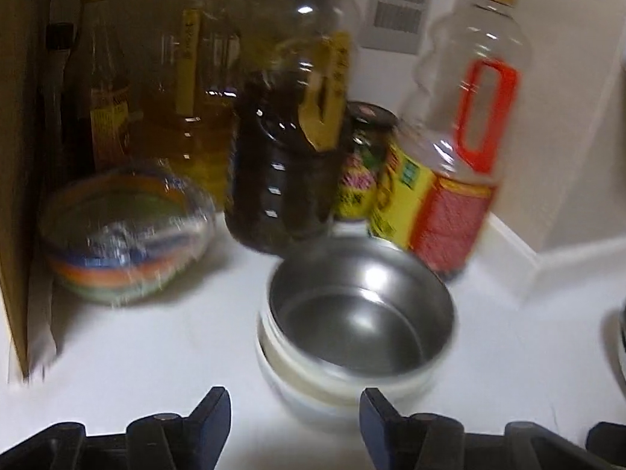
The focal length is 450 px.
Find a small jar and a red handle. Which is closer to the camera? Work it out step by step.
Small jar: at (372, 124), depth ≈ 42.6 cm
Red handle: at (479, 160), depth ≈ 34.5 cm
Compare the depths: 34.5 < 42.6
Answer: red handle
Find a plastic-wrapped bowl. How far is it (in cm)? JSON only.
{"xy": [118, 233], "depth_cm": 30.2}
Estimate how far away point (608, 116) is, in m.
0.314
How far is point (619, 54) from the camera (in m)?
0.271
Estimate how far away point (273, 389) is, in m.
0.323
